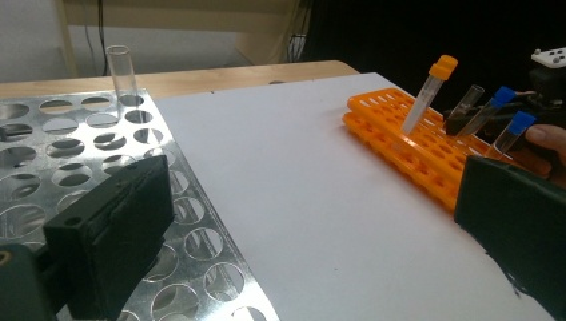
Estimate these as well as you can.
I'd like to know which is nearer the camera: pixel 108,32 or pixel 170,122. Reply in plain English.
The nearer one is pixel 170,122.
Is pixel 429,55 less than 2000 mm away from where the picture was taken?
Yes.
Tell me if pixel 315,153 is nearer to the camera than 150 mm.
No.
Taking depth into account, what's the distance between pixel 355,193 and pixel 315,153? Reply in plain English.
roughly 72 mm
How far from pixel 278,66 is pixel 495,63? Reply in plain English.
Just about 801 mm.
